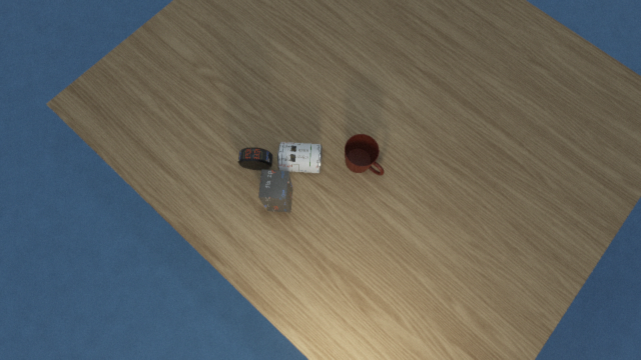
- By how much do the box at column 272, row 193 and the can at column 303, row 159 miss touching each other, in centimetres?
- Approx. 3.7 centimetres
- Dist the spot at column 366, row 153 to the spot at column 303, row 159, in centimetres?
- Approx. 18.2 centimetres
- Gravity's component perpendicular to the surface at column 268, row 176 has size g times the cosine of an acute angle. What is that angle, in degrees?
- Approx. 0°
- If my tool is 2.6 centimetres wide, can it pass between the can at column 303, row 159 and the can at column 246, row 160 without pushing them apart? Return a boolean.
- False
